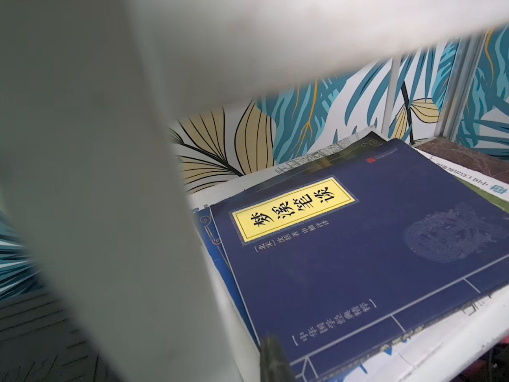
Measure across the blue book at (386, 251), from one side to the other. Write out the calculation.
Actual size ≈ 14.1 cm
Edge pixels: (339, 162), (426, 324)
Apparent size = √((426 − 339)² + (324 − 162)²) = 184 px
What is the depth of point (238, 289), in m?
0.165
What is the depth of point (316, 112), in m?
0.531
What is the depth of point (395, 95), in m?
0.601
